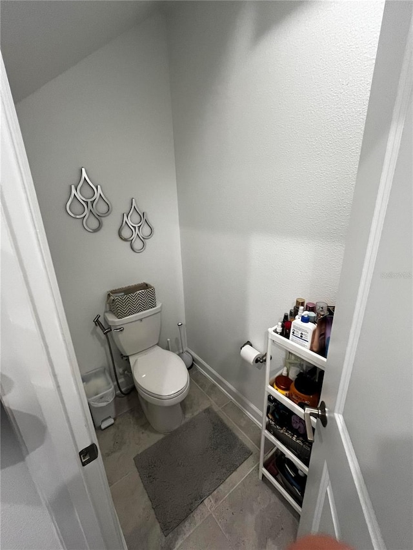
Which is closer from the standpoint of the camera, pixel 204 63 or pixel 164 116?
pixel 204 63

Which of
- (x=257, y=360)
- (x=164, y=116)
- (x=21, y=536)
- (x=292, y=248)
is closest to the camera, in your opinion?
(x=21, y=536)

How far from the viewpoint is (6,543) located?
383mm

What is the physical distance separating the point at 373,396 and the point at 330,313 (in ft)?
1.70

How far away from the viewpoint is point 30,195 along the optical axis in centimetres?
40

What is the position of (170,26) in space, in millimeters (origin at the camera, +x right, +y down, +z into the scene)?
(-223, -1521, 1378)

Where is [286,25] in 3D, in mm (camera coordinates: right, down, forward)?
(303, -942, 849)

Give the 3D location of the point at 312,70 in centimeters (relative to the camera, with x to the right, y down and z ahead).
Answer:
(39, -74, 82)

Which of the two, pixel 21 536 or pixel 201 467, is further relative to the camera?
pixel 201 467

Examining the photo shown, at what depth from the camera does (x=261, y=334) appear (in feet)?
4.34

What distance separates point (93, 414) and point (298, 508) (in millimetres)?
1289

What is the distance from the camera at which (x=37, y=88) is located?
3.73 ft

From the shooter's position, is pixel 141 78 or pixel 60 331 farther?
pixel 141 78

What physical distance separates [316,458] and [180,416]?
104 centimetres

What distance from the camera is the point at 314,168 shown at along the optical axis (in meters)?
0.89

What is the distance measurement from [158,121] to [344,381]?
1.77m

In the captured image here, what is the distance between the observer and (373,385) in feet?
1.42

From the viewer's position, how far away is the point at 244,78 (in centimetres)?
105

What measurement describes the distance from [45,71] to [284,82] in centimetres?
109

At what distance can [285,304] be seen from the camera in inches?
44.9

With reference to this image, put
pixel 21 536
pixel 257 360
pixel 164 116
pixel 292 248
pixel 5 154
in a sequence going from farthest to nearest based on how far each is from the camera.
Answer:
1. pixel 164 116
2. pixel 257 360
3. pixel 292 248
4. pixel 21 536
5. pixel 5 154

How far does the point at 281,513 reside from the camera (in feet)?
3.69

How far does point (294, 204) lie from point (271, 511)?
4.95ft
